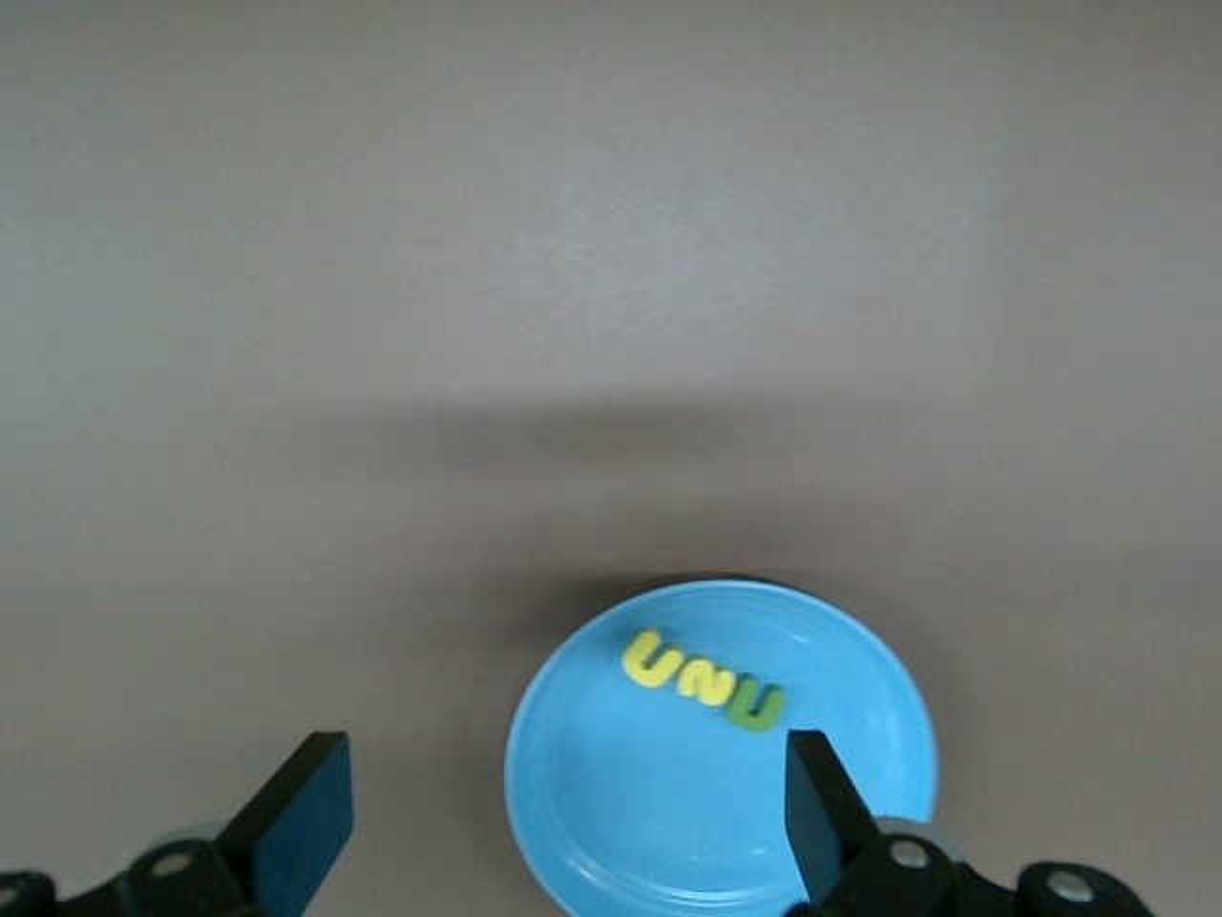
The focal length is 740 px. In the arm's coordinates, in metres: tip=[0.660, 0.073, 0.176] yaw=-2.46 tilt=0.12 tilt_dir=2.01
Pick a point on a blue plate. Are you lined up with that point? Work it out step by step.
Blue plate: pixel (631, 824)
Where the gripper would land: (605, 521)
Offset right in the picture ≈ 0.009 m
Offset up in the picture ≈ -0.150 m
Picture right, in the arm's axes = (cos(yaw), sin(yaw)) = (cos(-2.46), sin(-2.46)) = (-0.777, -0.630)
Picture up, in the arm's axes = (-sin(yaw), cos(yaw)) = (0.630, -0.777)
Move = offset right * picture right + offset up * picture up = 0.009 * (-0.777, -0.630) + (-0.150) * (0.630, -0.777) = (-0.101, 0.111) m
Target = tip + move = (0.660, 0.073) + (-0.101, 0.111) = (0.559, 0.184) m
Length of the move = sqrt((-0.101)^2 + 0.111^2) = 0.150 m
Lined up (within 0.02 m)? 0.150 >= 0.02, so no
